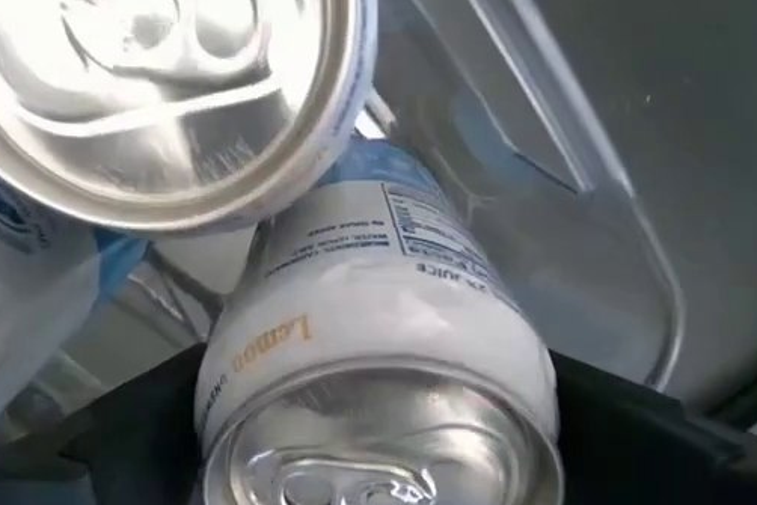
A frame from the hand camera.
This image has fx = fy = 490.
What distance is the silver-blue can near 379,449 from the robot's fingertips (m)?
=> 0.037
